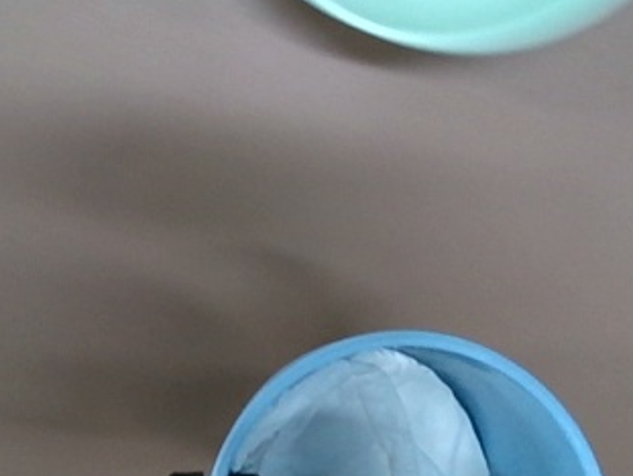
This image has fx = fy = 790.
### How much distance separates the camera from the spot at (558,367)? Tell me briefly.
30.5 cm.

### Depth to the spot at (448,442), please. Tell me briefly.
Close to 20.0 cm.

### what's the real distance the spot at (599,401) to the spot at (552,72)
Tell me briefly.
approx 12.7 cm

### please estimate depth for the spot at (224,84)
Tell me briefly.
I'd say 26.8 cm.

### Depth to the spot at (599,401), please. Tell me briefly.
The depth is 31.1 cm.

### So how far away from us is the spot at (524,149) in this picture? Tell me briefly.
28.4 cm.

